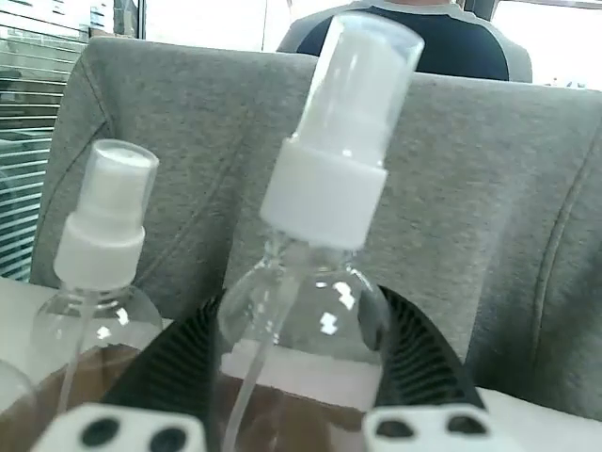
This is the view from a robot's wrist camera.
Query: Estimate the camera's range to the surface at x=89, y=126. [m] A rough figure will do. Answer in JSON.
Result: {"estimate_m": 0.31}
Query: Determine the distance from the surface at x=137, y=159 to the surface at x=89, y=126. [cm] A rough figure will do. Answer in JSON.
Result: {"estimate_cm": 22}
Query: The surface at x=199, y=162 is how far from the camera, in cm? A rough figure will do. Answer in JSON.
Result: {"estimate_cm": 29}
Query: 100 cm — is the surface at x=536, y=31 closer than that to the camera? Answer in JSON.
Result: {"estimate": false}
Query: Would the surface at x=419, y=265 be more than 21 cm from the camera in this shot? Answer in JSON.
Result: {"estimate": true}
